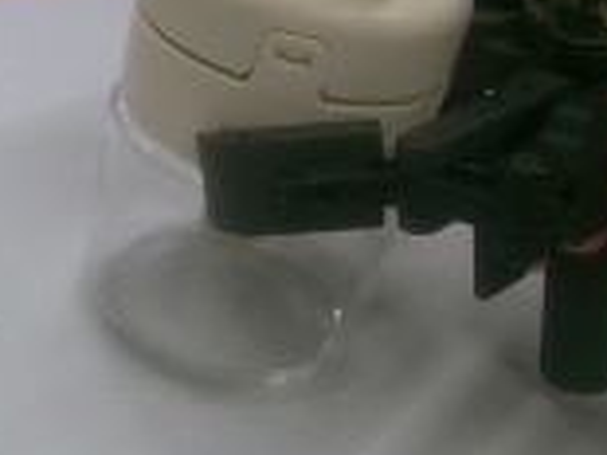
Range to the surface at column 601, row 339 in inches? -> 10in
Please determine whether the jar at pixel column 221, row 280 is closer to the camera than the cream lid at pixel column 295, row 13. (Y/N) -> N
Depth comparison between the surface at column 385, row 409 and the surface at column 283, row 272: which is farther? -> the surface at column 385, row 409
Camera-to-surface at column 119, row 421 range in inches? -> 9in
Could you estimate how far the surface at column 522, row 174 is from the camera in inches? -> 6in
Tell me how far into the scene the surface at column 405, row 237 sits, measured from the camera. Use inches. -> 13in
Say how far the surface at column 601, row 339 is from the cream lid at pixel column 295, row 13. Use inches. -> 5in
